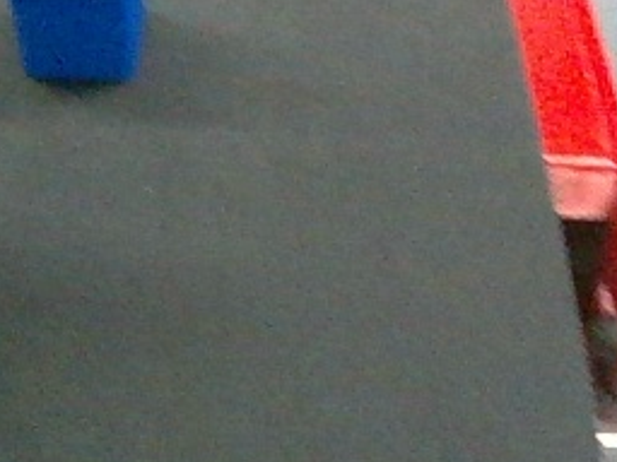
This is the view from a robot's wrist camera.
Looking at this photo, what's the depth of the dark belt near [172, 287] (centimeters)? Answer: From where the picture was taken, the dark belt near [172, 287] is about 34.4cm away.
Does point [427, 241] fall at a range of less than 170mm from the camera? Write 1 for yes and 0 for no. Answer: 0
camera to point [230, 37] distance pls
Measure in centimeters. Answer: In this image, the depth of point [230, 37] is roughly 41.6cm.
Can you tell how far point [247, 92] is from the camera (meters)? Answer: Point [247, 92] is at a depth of 0.398m.
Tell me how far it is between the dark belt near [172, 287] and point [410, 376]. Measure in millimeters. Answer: A string stretched from the dark belt near [172, 287] to point [410, 376] would measure 89mm.
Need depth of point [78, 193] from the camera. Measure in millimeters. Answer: From the viewpoint of this photo, point [78, 193] is 361mm away.
